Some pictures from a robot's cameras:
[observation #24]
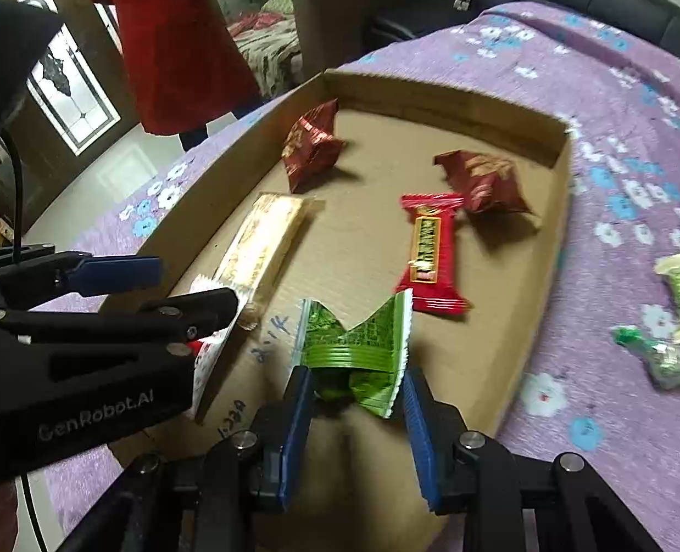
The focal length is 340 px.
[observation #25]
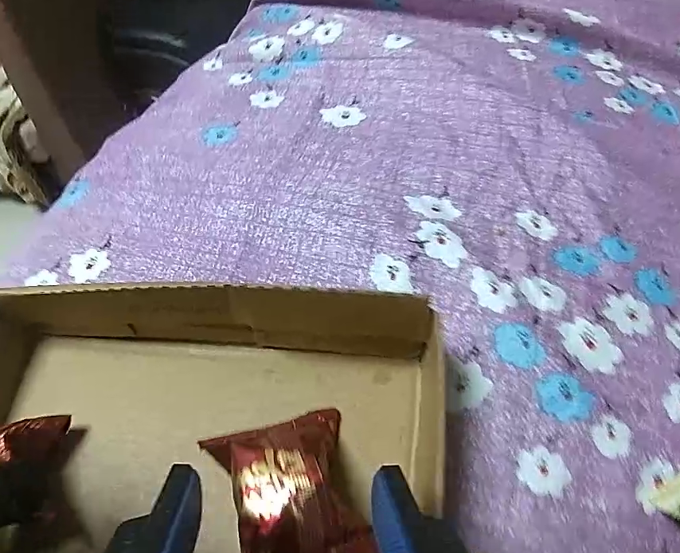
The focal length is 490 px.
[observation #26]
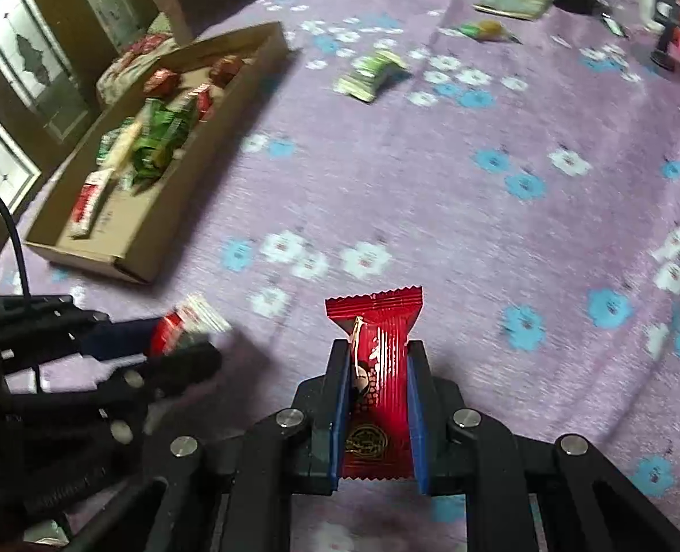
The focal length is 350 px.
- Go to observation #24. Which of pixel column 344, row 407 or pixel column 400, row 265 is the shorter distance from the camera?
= pixel column 344, row 407
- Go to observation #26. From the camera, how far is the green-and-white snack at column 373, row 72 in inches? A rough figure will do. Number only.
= 10
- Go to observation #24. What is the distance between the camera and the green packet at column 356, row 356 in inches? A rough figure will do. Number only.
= 4
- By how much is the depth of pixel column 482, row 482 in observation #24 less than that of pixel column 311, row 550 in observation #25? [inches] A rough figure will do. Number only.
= 3
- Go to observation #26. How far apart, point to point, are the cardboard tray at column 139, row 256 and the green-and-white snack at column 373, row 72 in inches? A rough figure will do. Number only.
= 9
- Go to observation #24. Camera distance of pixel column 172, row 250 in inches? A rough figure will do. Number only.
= 8
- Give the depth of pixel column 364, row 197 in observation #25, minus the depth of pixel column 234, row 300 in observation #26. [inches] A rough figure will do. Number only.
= 2
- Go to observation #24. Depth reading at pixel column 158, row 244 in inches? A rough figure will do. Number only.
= 8
